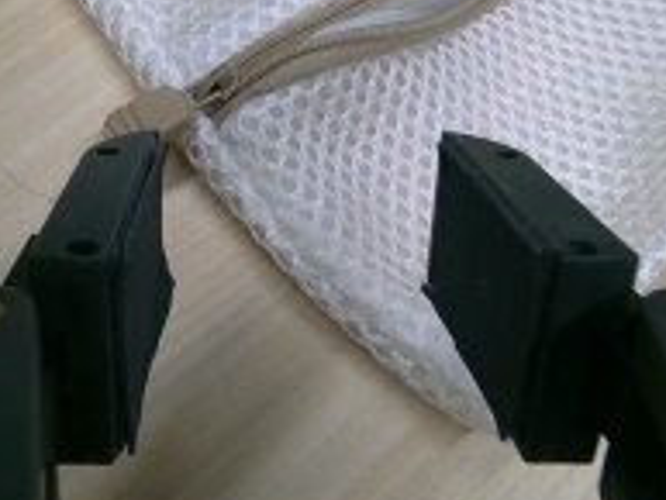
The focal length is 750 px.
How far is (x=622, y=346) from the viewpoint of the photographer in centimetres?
8.2

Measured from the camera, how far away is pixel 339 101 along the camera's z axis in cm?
14.5

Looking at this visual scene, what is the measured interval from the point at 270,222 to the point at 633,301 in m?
0.069

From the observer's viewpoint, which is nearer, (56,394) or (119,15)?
(56,394)

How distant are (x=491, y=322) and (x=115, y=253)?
0.045 m

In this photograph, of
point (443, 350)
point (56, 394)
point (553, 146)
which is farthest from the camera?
point (553, 146)

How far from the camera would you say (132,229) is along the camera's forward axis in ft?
0.273

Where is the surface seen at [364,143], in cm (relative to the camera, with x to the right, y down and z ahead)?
(0.6, -2.1, 14.4)

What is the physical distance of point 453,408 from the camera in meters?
0.129

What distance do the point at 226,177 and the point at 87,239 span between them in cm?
5.9

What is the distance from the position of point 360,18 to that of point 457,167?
6.4 centimetres

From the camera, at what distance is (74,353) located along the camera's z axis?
0.257ft

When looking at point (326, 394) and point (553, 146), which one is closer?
point (326, 394)

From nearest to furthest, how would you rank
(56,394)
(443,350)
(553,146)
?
(56,394), (443,350), (553,146)

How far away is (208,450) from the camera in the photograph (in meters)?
0.123

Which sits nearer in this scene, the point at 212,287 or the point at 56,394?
the point at 56,394

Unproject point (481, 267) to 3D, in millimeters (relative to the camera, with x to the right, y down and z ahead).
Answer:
(18, 2, 94)

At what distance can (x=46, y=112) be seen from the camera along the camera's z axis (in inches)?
5.53

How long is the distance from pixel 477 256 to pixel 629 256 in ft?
0.065

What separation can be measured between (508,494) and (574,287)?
0.062 m

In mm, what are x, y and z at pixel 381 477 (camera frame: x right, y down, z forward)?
(7, 37, 127)

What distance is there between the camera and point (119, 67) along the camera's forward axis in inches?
5.82

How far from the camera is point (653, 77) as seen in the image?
0.540ft
